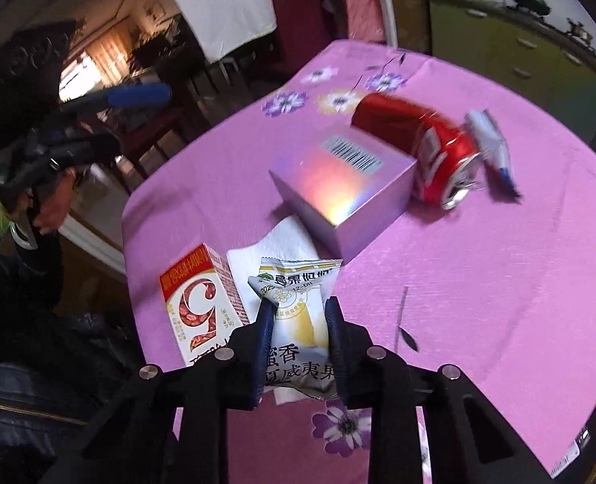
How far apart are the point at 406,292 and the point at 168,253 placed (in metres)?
0.23

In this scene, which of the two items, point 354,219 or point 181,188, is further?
point 181,188

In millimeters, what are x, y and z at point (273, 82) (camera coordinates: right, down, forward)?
(-143, -943, 1257)

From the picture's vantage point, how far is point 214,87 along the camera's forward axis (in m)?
2.27

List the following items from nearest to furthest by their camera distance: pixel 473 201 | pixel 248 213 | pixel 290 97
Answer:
pixel 473 201
pixel 248 213
pixel 290 97

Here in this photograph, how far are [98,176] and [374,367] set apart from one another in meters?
3.63

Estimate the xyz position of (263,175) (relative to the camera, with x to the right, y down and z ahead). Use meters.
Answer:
(-0.036, -0.071, 0.258)

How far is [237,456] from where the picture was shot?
127 millimetres

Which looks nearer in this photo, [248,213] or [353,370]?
[353,370]

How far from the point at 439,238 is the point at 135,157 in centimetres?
165.4

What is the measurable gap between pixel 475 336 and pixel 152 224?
13.57 inches

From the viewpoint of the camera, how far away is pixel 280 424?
0.446 ft

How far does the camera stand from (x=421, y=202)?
0.627ft

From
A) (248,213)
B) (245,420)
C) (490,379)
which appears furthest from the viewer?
(248,213)

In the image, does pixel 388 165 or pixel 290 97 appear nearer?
pixel 388 165

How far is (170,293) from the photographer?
0.550 feet

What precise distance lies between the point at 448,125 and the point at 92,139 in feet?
0.69

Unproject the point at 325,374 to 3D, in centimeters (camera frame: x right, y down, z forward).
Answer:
(1.2, 5.6, 9.6)

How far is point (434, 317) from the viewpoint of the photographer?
5.75 inches

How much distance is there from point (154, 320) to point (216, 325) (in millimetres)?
105

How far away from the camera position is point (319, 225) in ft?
0.53

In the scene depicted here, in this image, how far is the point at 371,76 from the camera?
1.046 ft

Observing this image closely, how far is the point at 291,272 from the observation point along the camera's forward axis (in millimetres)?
125
